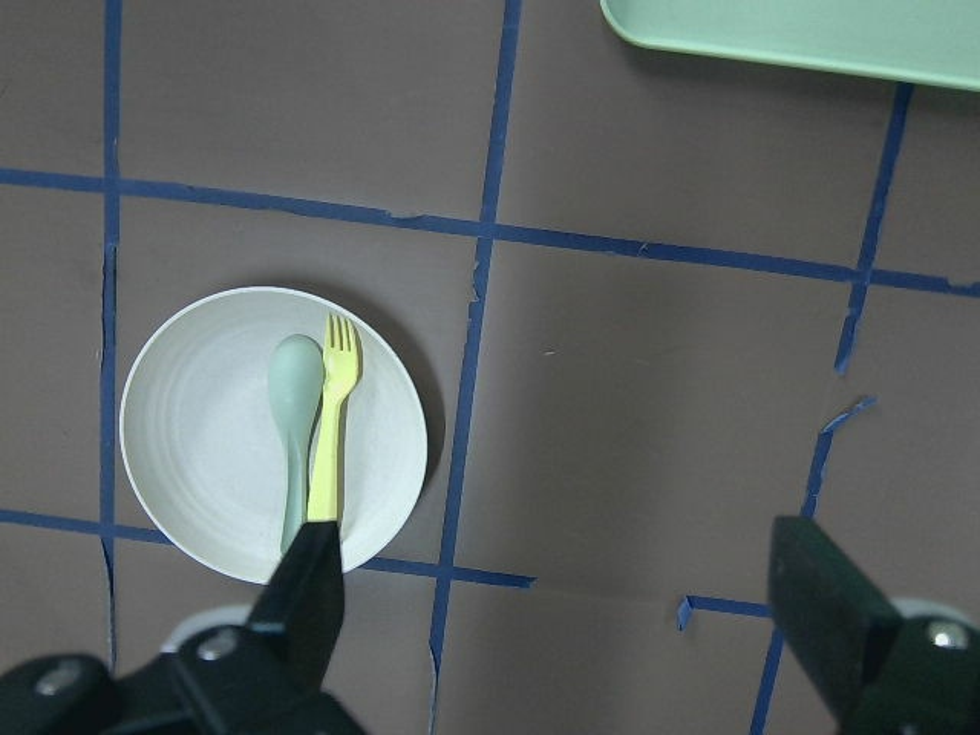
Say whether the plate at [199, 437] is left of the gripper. Yes
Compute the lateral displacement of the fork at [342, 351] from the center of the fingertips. 5 inches to the left
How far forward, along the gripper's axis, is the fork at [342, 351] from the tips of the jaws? Around 12 inches
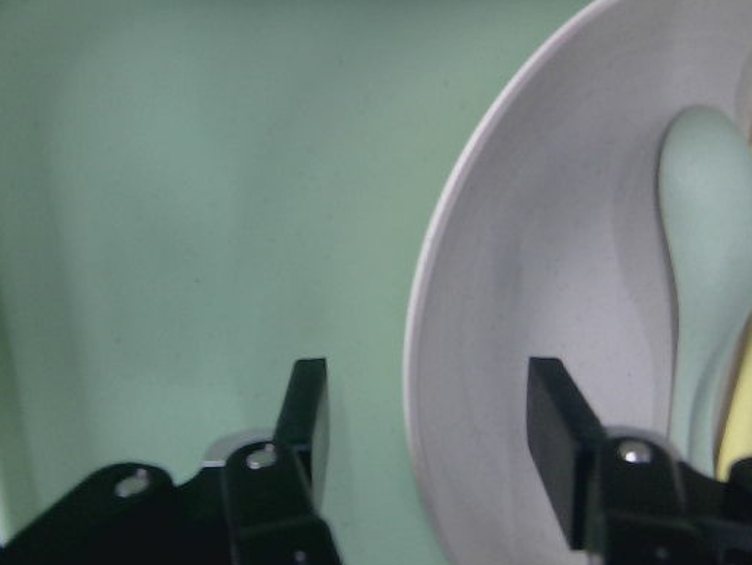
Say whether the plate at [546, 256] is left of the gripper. No
